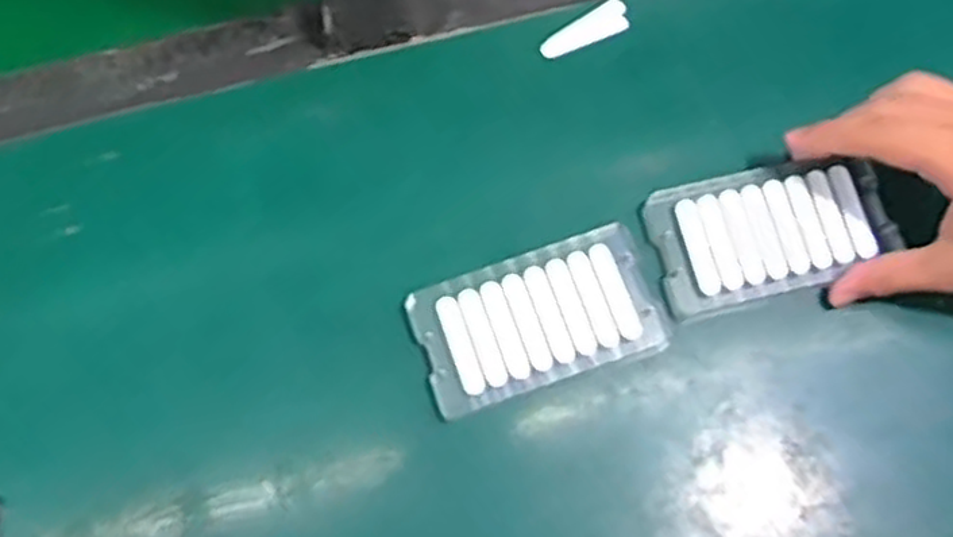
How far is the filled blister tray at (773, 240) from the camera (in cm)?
47.9
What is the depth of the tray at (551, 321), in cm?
46.7
